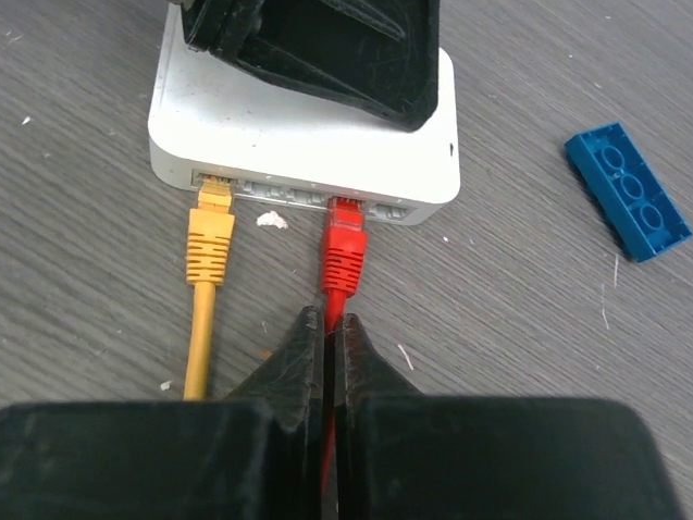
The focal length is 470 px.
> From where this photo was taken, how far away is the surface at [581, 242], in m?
It's roughly 0.21 meters from the lens.
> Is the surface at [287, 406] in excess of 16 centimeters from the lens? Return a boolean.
False
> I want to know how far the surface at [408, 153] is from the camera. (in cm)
Maybe 16 centimeters.
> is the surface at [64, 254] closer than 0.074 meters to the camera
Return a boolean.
False
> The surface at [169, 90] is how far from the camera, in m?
It's about 0.14 meters away.
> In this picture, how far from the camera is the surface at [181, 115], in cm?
Estimated at 14 centimeters.
